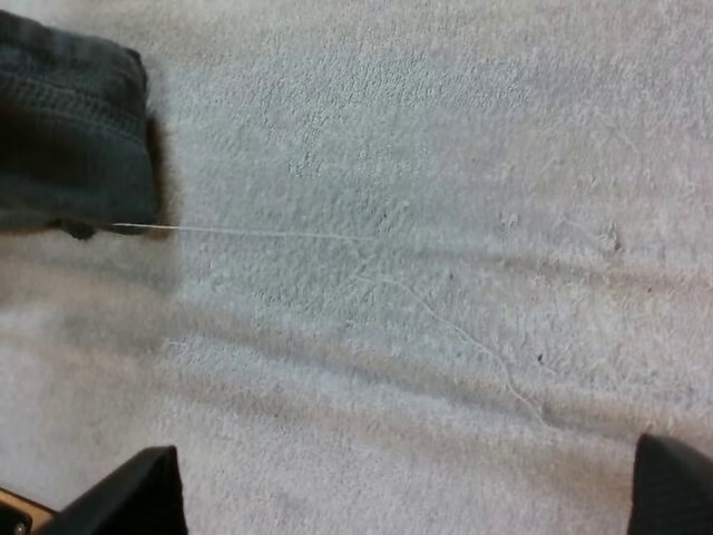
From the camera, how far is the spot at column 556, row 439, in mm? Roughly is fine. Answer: 306 mm
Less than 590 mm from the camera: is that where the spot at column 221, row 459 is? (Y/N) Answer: Y
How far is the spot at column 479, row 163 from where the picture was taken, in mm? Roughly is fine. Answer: 353 mm
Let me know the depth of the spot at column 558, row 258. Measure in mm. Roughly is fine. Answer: 320 mm
